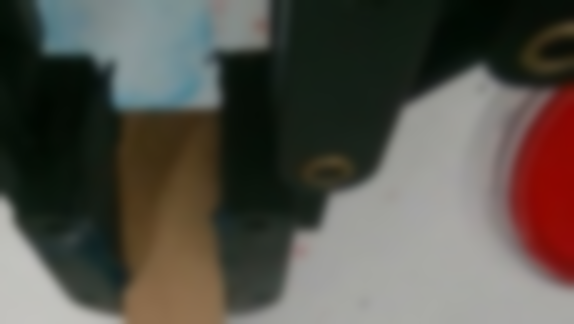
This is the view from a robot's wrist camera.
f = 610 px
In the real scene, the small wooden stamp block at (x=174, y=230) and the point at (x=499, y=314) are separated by 15 centimeters, point to point.
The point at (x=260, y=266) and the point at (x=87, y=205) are 3 centimeters apart.
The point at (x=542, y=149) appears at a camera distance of 18 centimeters.
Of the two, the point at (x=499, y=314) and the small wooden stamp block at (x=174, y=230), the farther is the point at (x=499, y=314).
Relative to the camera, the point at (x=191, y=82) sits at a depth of 18 centimeters.
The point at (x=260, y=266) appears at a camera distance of 9 centimeters.
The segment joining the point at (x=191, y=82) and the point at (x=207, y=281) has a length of 9 centimeters.
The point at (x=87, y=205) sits 8 centimeters from the camera.
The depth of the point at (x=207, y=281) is 10 centimeters.
